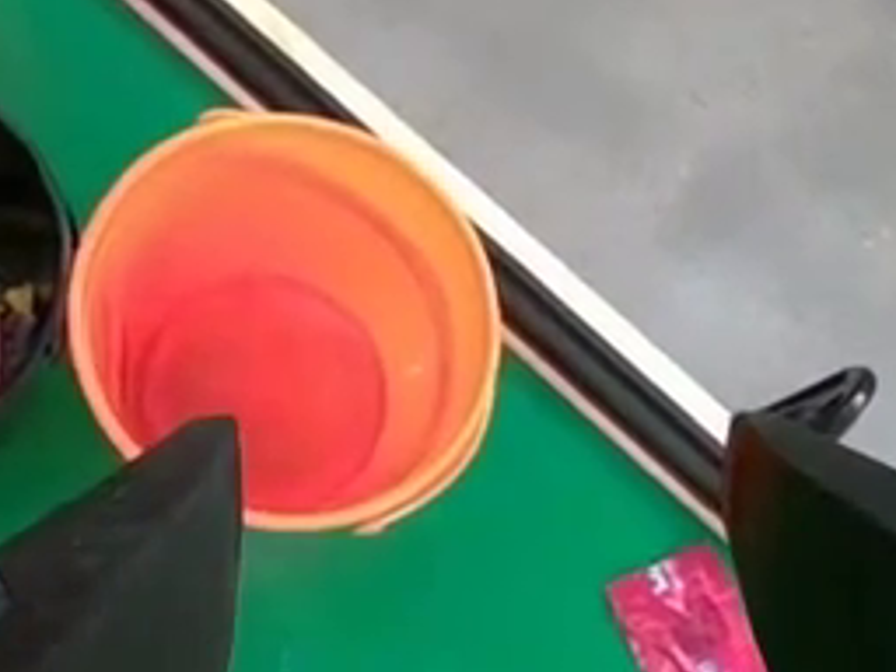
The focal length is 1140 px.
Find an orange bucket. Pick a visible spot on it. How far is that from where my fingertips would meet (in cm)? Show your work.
Where the fingertips would meet: pixel (503, 461), depth ~ 10.9 cm
Orange bucket: pixel (288, 320), depth ~ 50.3 cm
Ahead = object depth - fingertip depth = 50.3 - 10.9 = 39.4 cm
Right of the fingertips ~ -5.7 cm
Down from the fingertips ~ 0.5 cm
Straight-line distance = sqrt(ahead**2 + right**2 + down**2) = sqrt(39.4**2 + (-5.7)**2 + 0.5**2) = 39.8 cm
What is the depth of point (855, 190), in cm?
167.2
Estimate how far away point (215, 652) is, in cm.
9.3
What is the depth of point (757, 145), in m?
1.667
